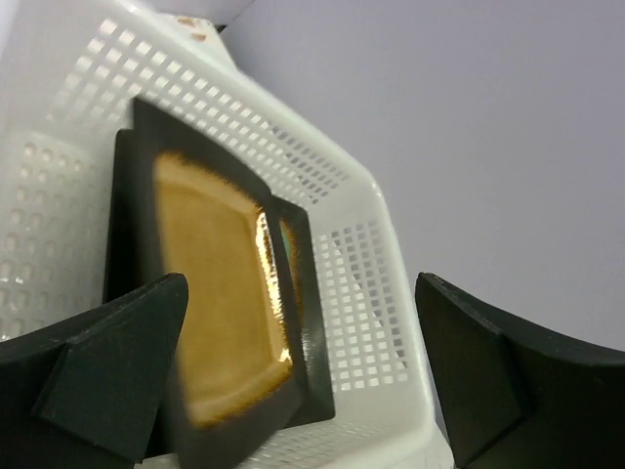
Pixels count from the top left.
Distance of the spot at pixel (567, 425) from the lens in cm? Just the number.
6.2
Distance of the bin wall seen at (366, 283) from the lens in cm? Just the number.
38.0
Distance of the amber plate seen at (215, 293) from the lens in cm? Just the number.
24.7
